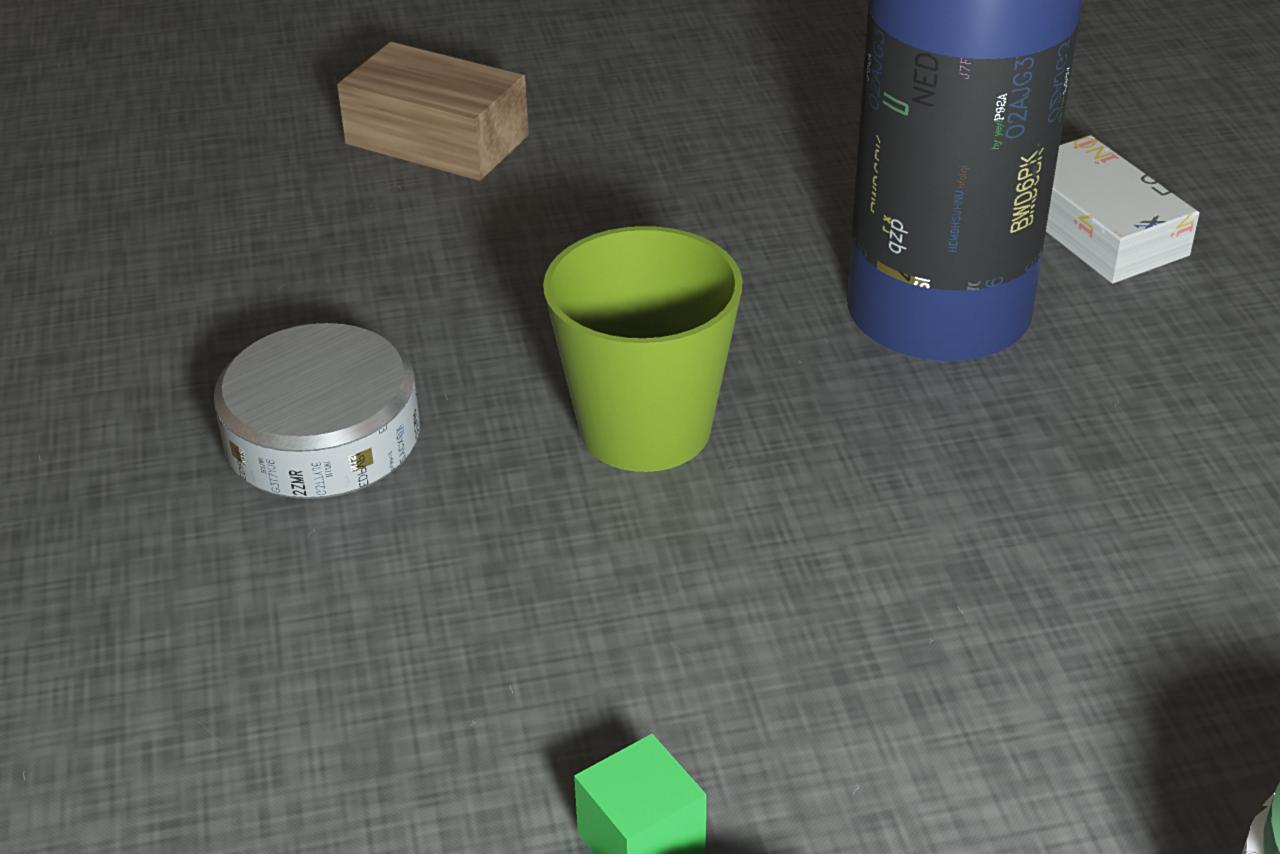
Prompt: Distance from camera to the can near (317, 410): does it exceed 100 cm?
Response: No.

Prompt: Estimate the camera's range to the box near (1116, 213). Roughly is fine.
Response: 87 cm.

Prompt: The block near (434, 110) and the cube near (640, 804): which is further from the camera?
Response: The block.

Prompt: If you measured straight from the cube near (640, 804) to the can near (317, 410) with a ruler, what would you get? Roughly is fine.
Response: 24 cm.

